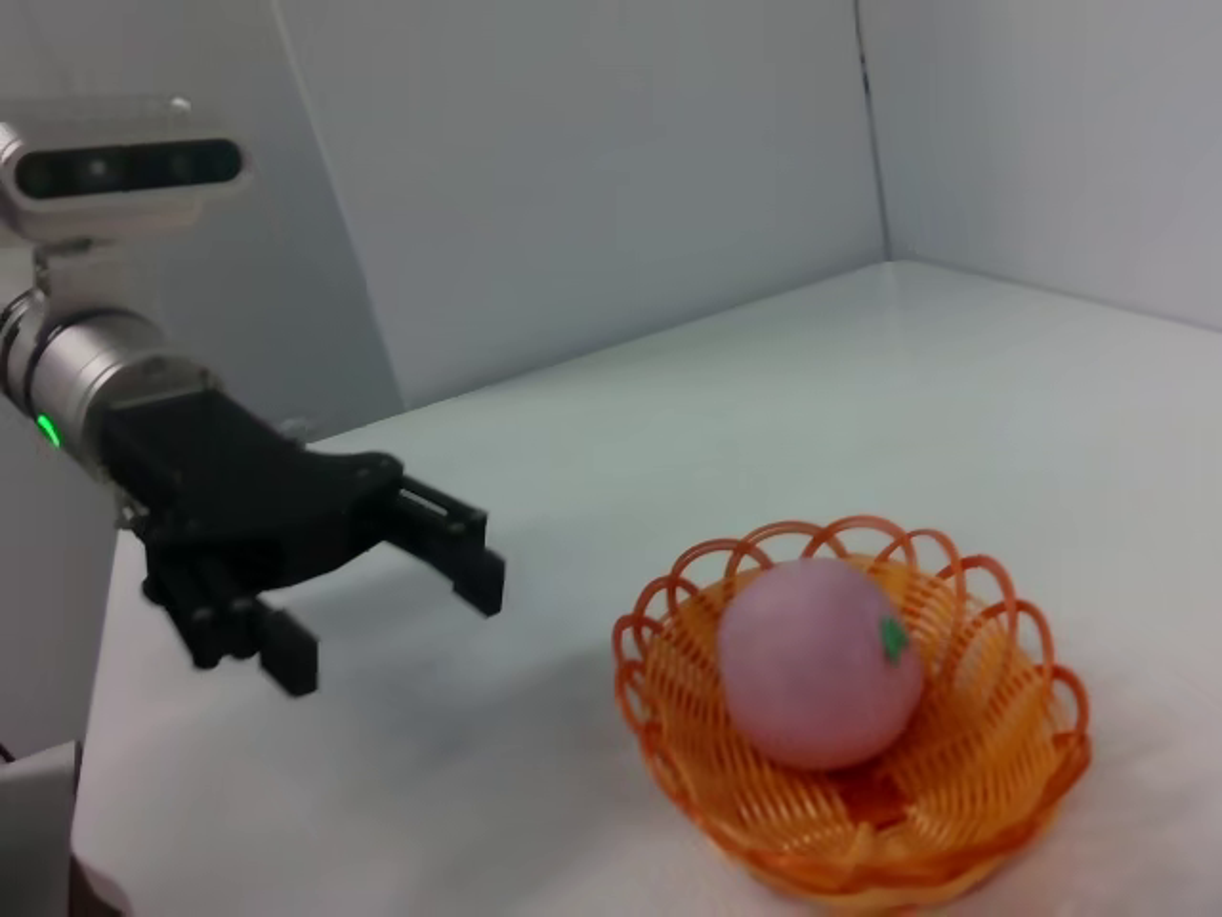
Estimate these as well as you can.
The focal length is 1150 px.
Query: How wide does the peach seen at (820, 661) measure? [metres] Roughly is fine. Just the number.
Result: 0.06
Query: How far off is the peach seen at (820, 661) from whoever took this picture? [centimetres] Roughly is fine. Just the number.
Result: 33
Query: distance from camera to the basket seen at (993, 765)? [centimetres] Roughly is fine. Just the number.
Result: 33
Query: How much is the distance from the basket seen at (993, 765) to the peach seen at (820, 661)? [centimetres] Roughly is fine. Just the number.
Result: 6
